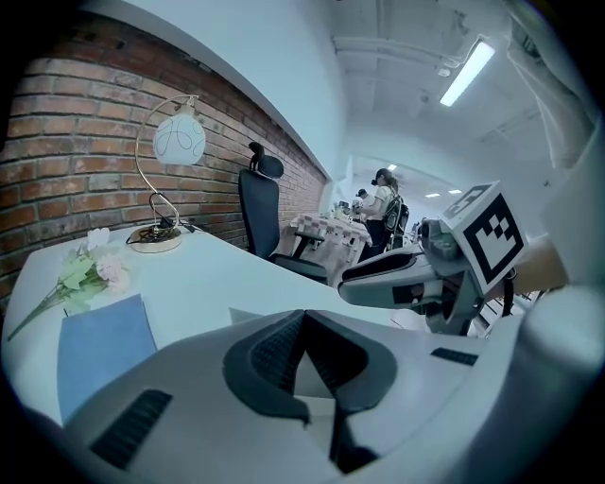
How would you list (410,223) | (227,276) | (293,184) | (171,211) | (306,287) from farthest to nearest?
(410,223) > (293,184) > (171,211) > (306,287) > (227,276)

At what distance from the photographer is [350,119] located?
232.2 centimetres

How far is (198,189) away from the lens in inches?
22.07

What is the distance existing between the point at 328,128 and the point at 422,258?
2.034m

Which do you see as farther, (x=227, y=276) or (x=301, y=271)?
(x=301, y=271)

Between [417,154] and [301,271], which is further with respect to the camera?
[417,154]

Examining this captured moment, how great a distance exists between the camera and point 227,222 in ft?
2.643

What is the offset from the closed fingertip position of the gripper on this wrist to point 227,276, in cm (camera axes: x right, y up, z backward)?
(-16.5, -2.5, -16.1)

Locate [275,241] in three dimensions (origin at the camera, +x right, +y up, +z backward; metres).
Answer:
(-0.182, -0.017, -0.946)

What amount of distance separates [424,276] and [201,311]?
0.916ft

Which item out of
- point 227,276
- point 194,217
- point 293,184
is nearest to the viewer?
point 227,276

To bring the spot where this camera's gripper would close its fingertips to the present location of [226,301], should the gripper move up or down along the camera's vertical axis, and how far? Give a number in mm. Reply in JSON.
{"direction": "down", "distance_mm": 52}

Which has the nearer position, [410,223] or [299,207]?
[299,207]

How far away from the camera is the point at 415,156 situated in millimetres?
2097

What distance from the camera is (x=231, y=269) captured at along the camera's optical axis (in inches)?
11.67

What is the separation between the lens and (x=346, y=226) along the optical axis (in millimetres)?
1515

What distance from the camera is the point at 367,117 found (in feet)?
7.243

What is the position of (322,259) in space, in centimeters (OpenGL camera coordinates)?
(36.4, -36.7, -249.4)

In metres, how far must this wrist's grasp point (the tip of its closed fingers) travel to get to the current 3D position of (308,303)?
0.165

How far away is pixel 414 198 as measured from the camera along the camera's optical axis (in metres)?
4.335

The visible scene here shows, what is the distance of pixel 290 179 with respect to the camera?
1396mm

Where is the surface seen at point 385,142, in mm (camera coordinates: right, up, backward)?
(1626, 1905, -2235)

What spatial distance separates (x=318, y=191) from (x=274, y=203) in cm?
172.2

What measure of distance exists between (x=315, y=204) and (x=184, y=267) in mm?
2470

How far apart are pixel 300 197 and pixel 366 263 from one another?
67.86 inches

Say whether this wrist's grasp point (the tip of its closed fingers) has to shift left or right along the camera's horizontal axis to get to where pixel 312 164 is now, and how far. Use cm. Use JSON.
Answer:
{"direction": "right", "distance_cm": 12.8}

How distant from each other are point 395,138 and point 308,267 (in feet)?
10.372
